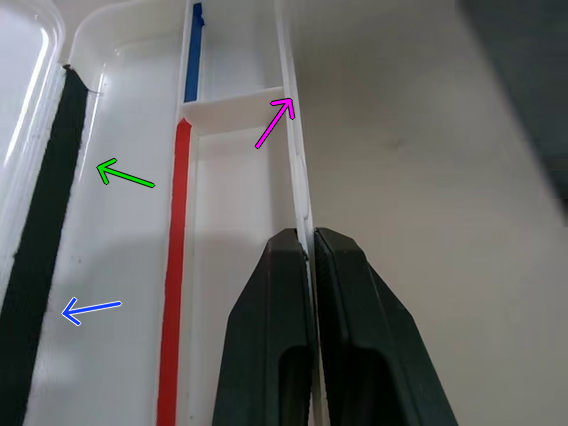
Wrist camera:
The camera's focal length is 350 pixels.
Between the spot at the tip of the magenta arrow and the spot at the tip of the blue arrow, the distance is one hundred two millimetres.
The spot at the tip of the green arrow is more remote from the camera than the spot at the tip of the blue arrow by twenty-three millimetres.
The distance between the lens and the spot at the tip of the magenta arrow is one hundred nineteen millimetres.
